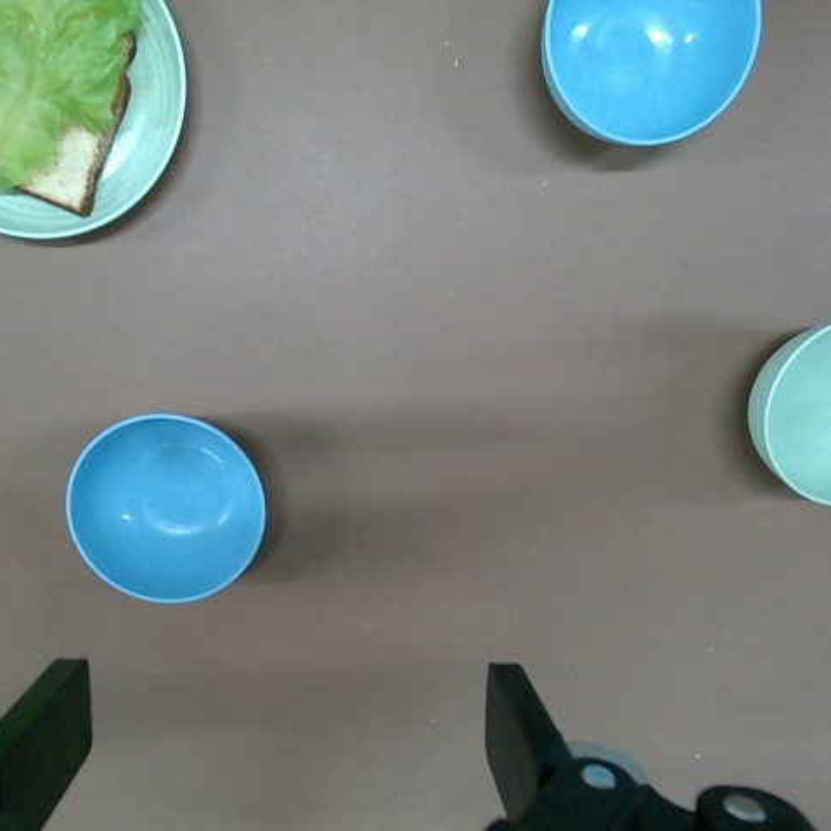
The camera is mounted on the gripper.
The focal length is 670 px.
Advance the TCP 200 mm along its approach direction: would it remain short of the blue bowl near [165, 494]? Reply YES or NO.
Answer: YES
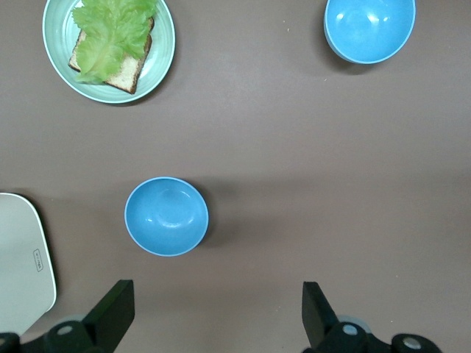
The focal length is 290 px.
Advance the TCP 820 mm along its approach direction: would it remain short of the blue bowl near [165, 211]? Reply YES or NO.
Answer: NO
